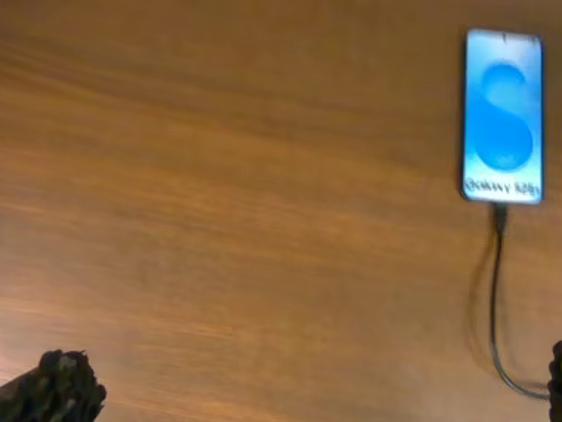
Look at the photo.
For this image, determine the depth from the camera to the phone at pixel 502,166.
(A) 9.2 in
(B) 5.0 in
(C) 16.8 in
C

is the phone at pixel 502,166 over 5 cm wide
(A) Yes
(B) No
A

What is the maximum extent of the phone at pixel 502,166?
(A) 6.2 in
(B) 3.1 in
A

